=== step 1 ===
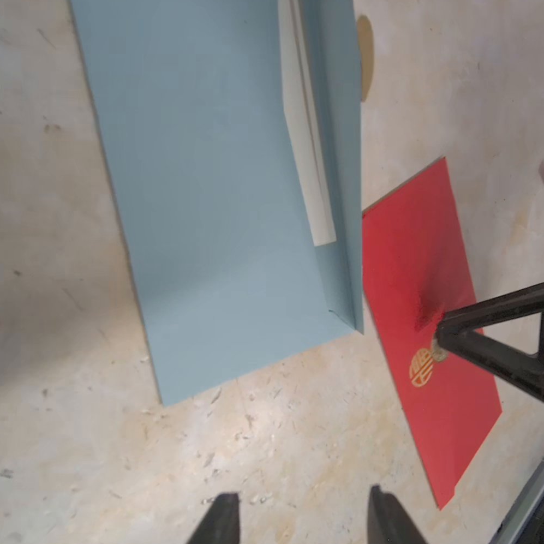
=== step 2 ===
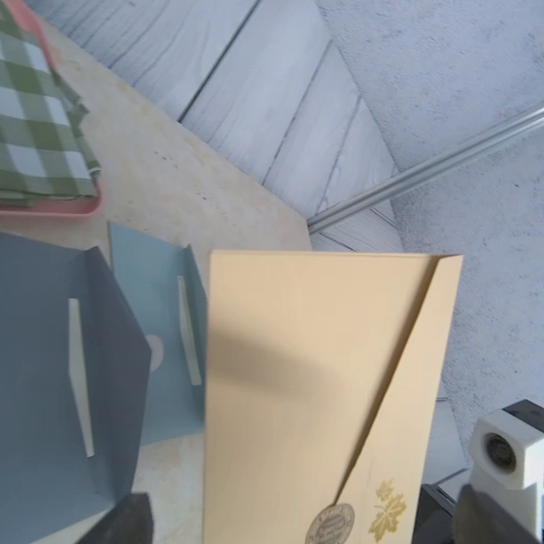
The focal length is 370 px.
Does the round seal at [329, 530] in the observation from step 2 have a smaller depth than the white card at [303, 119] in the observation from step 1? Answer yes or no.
yes
